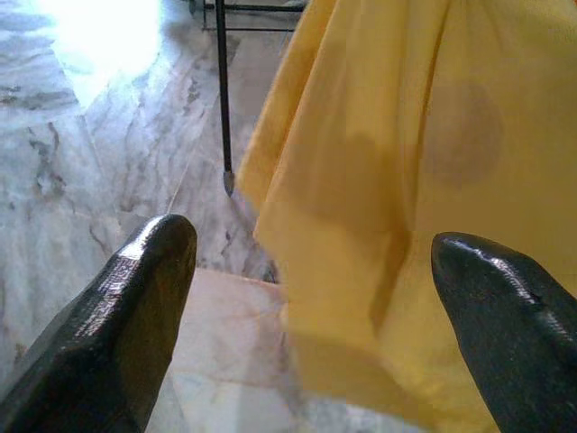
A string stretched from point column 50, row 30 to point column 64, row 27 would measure 39 millimetres.
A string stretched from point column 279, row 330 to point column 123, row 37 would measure 978 millimetres.
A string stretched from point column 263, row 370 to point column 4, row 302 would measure 495 millimetres.
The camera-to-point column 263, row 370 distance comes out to 687 millimetres.
